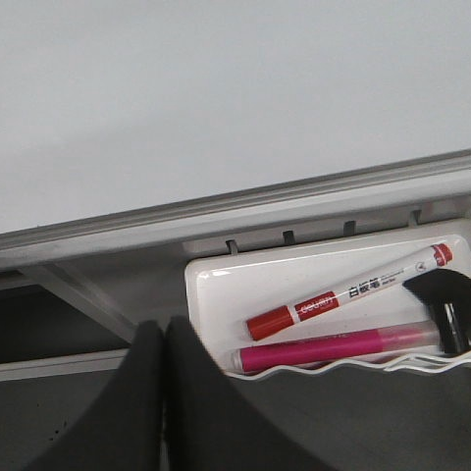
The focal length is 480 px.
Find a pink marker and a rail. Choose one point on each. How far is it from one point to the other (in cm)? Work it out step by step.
Pink marker: at (335, 347), depth ≈ 32.1 cm
Rail: at (144, 226), depth ≈ 22.8 cm
Gap across the image ≈ 14.7 cm
Depth gap = 32.1 - 22.8 = 9.3 cm
Distance = sqrt(gap across the image^2 + depth gap^2) = sqrt(14.7^2 + 9.3^2) = 17.4 cm
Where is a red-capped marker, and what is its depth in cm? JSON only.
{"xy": [349, 292], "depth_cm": 33.3}
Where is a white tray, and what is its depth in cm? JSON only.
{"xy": [212, 295], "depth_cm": 35.8}
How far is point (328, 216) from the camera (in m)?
0.212
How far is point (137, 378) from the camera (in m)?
0.085
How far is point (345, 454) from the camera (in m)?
0.886
